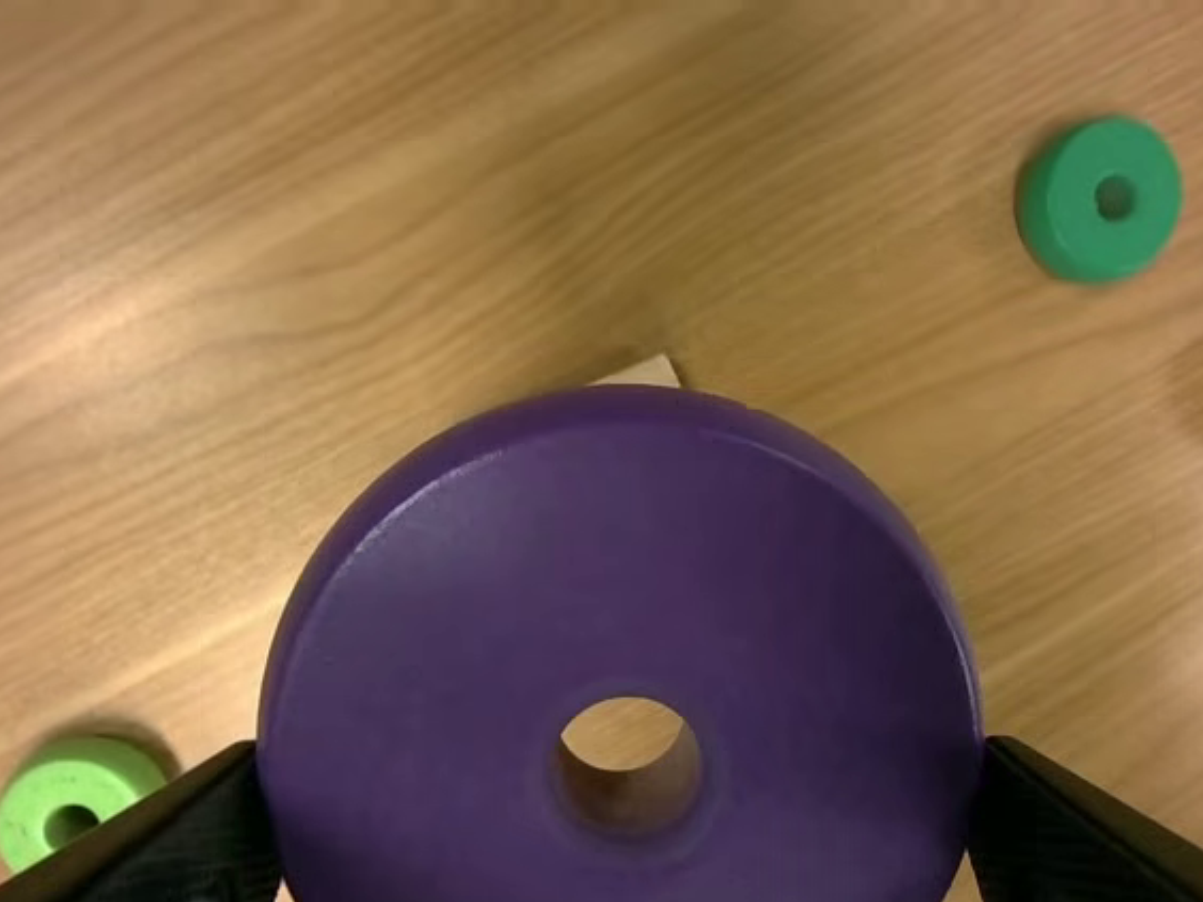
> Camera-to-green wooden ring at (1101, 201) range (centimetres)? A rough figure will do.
Roughly 31 centimetres
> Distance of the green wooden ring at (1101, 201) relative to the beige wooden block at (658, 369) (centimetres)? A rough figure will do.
Roughly 18 centimetres
